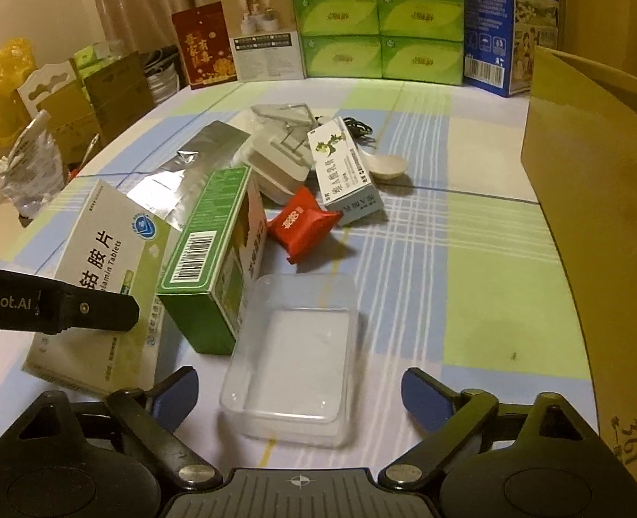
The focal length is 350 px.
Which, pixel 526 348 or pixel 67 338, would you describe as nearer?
pixel 67 338

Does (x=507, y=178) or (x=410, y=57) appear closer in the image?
(x=507, y=178)

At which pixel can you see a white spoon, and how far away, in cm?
(388, 166), 29.5 cm

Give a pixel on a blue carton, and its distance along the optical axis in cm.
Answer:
(490,31), 41.5 cm

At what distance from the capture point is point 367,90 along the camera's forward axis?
49.5 centimetres

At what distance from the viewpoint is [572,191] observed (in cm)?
20.1

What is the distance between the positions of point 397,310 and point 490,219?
12.5 centimetres

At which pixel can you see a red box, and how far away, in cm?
[206,55], 56.1 cm

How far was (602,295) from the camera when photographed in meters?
0.155

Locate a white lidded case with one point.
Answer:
(277, 164)

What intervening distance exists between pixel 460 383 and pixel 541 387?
0.050m

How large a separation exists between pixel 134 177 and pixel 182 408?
35.8cm

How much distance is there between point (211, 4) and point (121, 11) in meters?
1.475

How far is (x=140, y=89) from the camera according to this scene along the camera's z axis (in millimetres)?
1173

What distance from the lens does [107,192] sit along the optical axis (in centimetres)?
17.0

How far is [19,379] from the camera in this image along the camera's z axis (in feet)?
0.605

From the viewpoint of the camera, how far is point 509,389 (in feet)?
0.530

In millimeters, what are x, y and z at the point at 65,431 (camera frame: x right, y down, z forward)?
(-54, 36, 55)

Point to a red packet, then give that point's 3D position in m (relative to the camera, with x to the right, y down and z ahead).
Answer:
[301, 225], at (-0.011, -0.022, 0.236)

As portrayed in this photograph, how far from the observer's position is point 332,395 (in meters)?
0.171

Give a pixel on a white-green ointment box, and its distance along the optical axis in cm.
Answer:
[348,173], 26.6 cm

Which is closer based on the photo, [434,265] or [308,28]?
[434,265]

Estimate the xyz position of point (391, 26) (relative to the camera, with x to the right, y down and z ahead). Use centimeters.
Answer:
(11.8, -36.6, 45.9)
